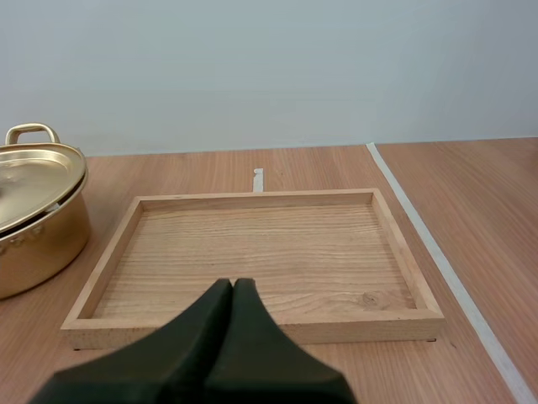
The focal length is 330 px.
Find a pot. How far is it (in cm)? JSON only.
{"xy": [44, 176], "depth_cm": 29.5}
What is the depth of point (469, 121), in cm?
46.0
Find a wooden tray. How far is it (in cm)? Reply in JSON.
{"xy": [328, 257], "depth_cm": 28.7}
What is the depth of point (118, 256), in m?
0.29
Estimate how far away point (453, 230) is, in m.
0.32
